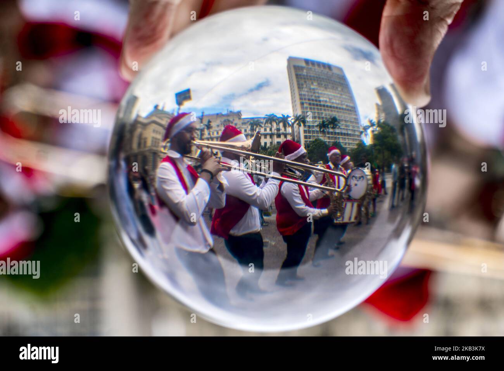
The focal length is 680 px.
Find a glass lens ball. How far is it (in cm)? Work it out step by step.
Position in the image: (280, 105)
Edge pixels: (242, 9), (292, 327)
Size in the image = sqrt((292 - 242)^2 + (327 - 9)^2) = 322 px
Actual size: about 8.0 cm
Depth = focal length * actual size / size in the image = 680 * 8.0 / 322 = 16.9 cm
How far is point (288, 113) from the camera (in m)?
0.16
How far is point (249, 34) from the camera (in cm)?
17.1
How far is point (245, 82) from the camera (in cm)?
15.9
